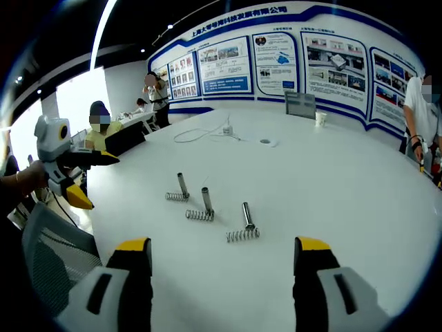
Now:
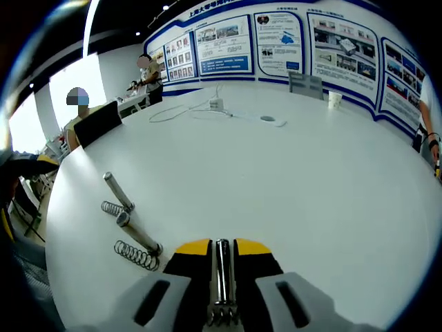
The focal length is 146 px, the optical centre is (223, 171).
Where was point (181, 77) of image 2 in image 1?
[185, 96]
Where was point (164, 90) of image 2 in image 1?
[169, 108]
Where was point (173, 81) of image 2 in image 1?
[177, 100]
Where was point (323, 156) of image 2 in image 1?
[301, 165]
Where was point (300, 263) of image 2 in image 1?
[284, 213]
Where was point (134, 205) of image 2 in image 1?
[190, 194]
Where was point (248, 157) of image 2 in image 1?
[254, 167]
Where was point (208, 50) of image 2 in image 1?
[211, 71]
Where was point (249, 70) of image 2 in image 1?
[249, 90]
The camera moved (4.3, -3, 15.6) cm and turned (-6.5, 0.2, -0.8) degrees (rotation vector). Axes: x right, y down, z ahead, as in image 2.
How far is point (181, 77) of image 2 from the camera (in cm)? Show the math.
Match in image 1: (185, 96)
Lens distortion: too large to triangulate
Estimated depth: about 278.7 cm
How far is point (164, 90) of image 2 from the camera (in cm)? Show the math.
Match in image 1: (169, 108)
Lens distortion: too large to triangulate
Estimated depth: about 347.6 cm
